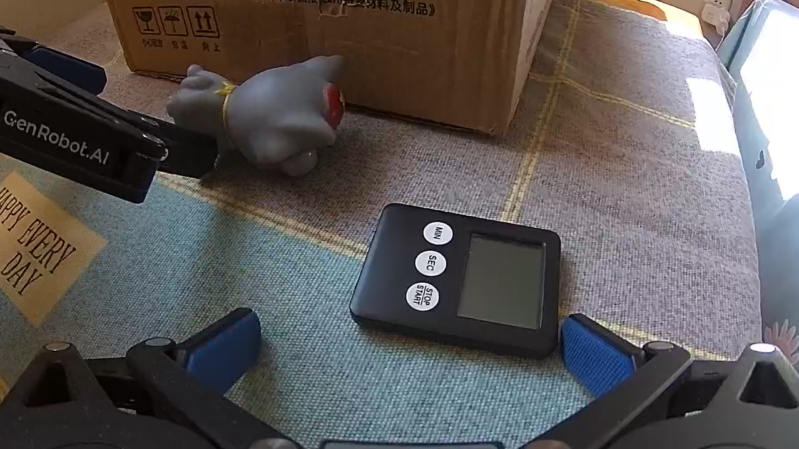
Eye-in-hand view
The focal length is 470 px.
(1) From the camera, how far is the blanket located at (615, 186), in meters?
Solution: That's 0.203 m.
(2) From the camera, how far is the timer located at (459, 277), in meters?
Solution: That's 0.159 m.
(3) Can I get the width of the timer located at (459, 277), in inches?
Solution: Just about 2.7 in.
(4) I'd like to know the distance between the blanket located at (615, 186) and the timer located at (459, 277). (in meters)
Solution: Best guess: 0.097 m.
